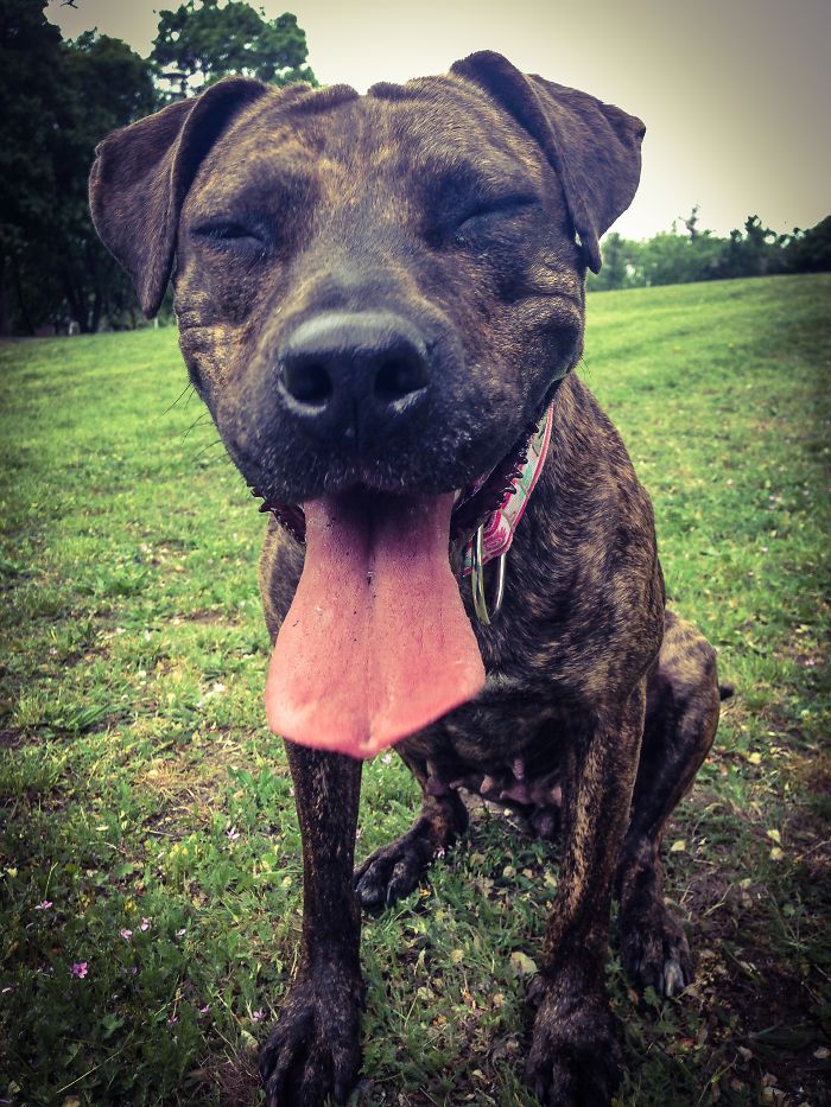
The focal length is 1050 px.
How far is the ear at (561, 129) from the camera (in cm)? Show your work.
Edges: (453, 64), (598, 271)
Actual size ≈ 10.4 cm
Size in pixels = √((598 − 453)² + (271 − 64)²) = 253 px
Depth = focal length × actual size / size in pixels = 1050 × 10.4 / 253 = 43.2 cm
